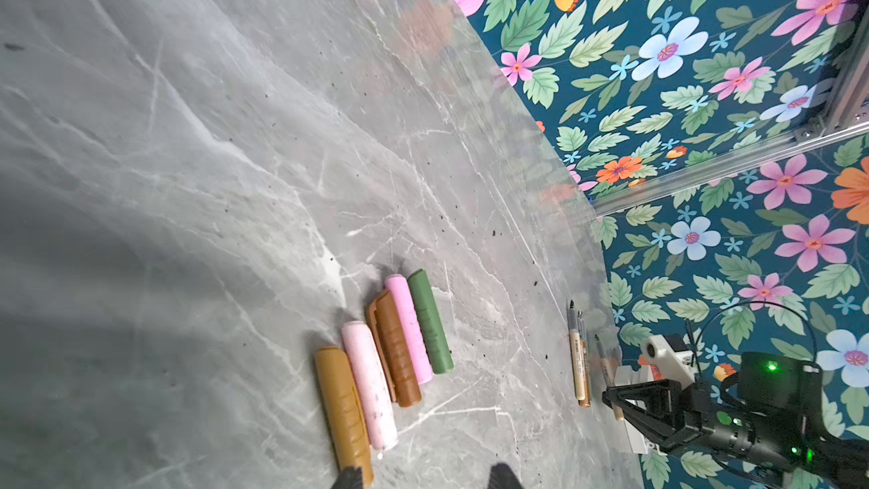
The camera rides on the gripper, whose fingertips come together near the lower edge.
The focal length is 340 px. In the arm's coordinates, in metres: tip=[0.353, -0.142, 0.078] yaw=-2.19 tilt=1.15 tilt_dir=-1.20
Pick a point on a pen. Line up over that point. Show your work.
Pen: pixel (573, 315)
Going straight down, the gripper lands at: (296, 477)
Offset right in the picture ≈ 0.381 m
Offset up in the picture ≈ 0.162 m
Picture right, in the arm's axes = (cos(yaw), sin(yaw)) = (cos(-2.19), sin(-2.19)) = (-0.580, -0.814)
Picture up, in the arm's axes = (-sin(yaw), cos(yaw)) = (0.814, -0.580)
Move = offset right * picture right + offset up * picture up = 0.381 * (-0.580, -0.814) + 0.162 * (0.814, -0.580) = (-0.089, -0.404) m
Target = tip + move = (0.353, -0.142) + (-0.089, -0.404) = (0.264, -0.546) m
Length of the move = sqrt((-0.089)^2 + (-0.404)^2) = 0.414 m
Lined up to begin with (within 0.02 m)? 0.414 >= 0.02, so no
